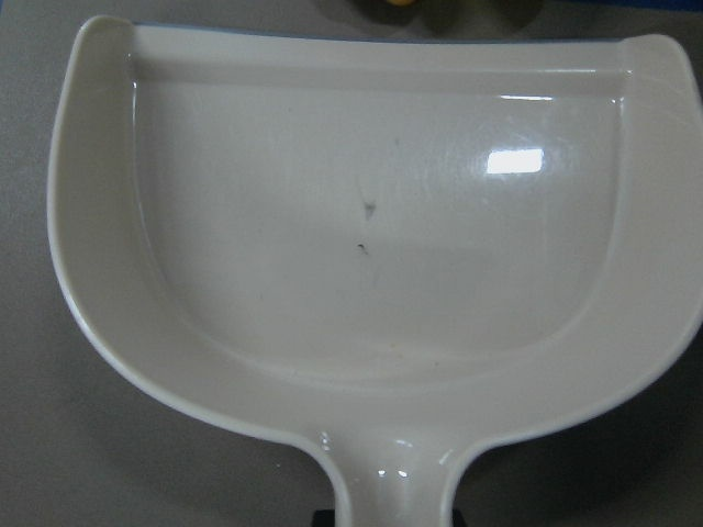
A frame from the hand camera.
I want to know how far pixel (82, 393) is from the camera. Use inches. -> The depth is 7.8 inches.
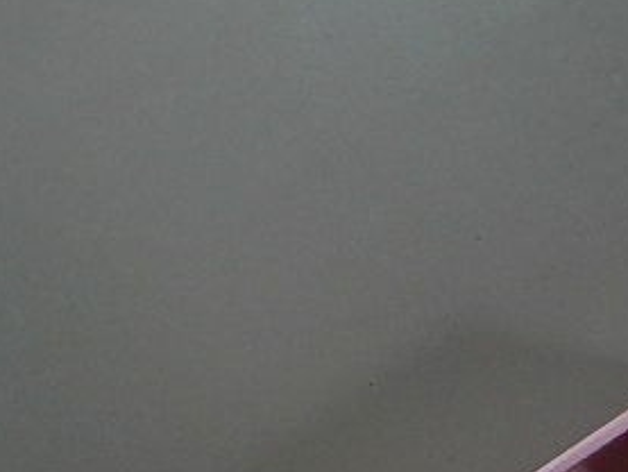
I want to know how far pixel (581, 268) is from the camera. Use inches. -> The depth is 15.6 inches.
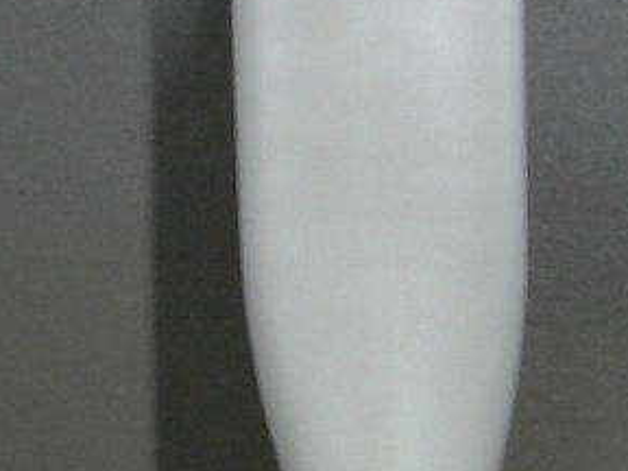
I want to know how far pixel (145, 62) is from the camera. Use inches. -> The depth is 8.6 inches.
